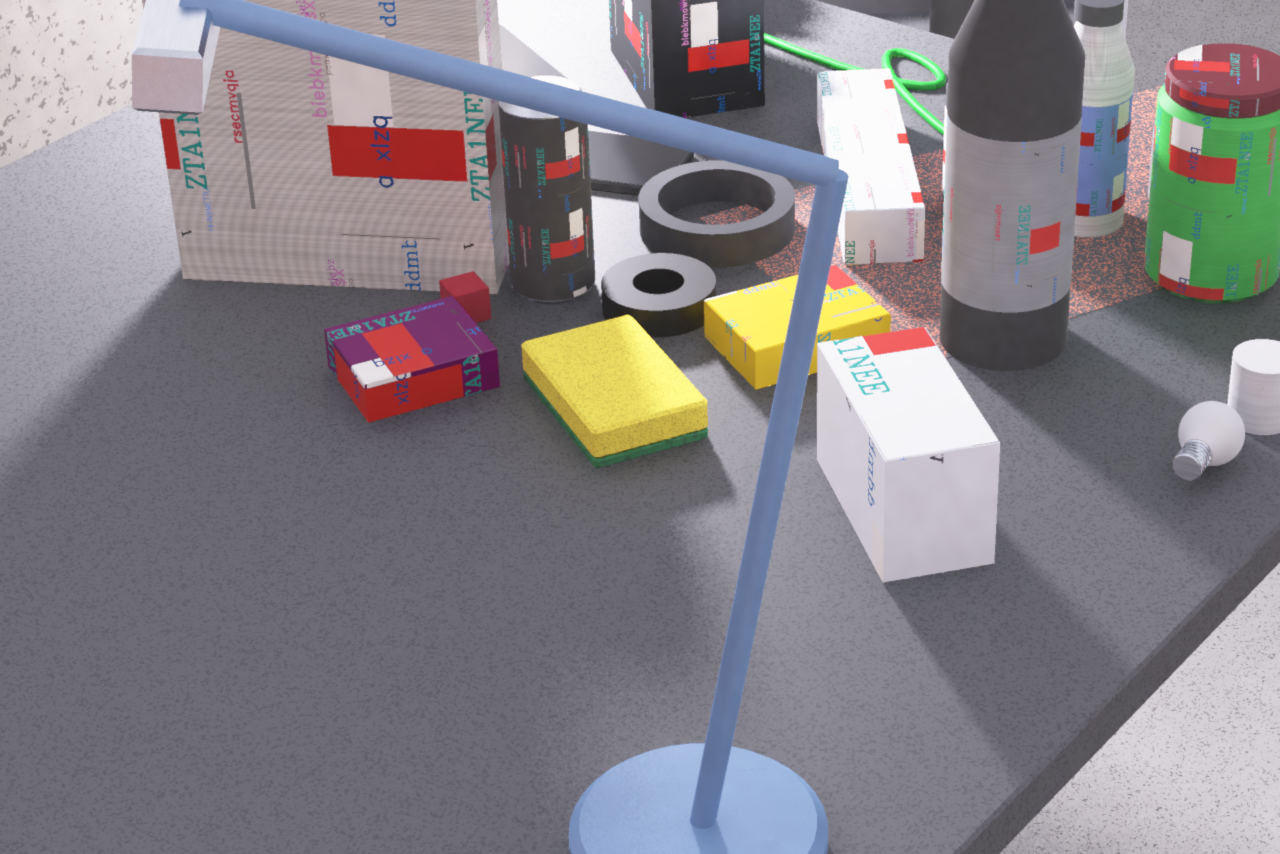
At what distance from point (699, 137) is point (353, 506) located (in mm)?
506

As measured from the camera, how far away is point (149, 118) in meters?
1.863

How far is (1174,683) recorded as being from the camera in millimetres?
2779

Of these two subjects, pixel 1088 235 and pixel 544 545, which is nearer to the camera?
pixel 544 545

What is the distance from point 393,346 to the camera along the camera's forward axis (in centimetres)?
153.4

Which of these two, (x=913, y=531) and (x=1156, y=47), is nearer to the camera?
(x=913, y=531)

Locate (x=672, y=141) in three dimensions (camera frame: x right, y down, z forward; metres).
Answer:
(0.012, -0.109, 0.999)

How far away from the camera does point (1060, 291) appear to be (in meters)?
1.525

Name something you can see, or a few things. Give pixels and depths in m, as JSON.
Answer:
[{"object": "can", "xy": [547, 202], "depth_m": 1.580}]

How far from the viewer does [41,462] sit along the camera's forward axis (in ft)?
4.899

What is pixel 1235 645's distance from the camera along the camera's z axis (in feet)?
9.285

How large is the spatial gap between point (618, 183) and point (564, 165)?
0.172m

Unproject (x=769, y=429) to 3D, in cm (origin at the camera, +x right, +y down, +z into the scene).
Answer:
(5.3, 0.1, 107.6)

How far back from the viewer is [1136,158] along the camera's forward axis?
69.27 inches

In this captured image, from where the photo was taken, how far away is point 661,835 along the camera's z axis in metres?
1.185

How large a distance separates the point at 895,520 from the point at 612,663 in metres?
0.164

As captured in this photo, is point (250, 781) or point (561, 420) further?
point (561, 420)

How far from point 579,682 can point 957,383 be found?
261 mm
